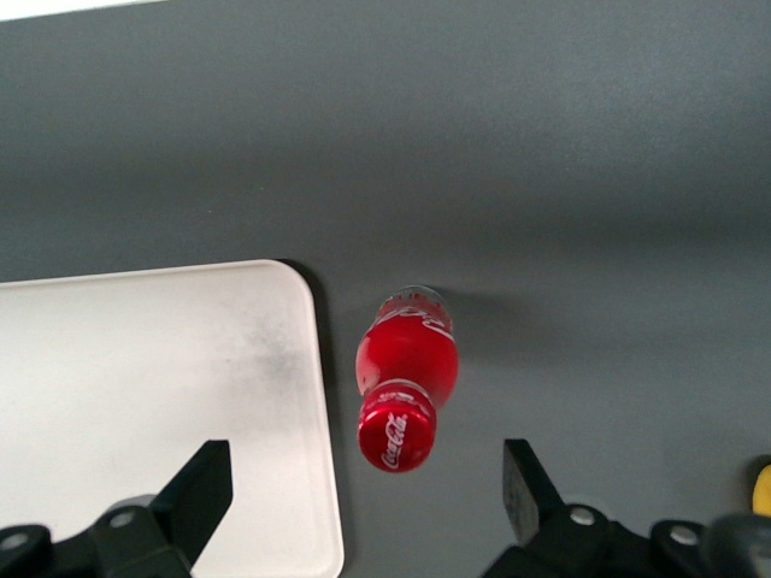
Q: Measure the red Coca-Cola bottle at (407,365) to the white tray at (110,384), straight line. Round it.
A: Around 11 in, point to point.
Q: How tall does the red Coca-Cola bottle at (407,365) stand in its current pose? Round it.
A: It's 7 in tall.
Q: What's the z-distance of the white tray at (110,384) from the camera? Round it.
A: Close to 14 in.
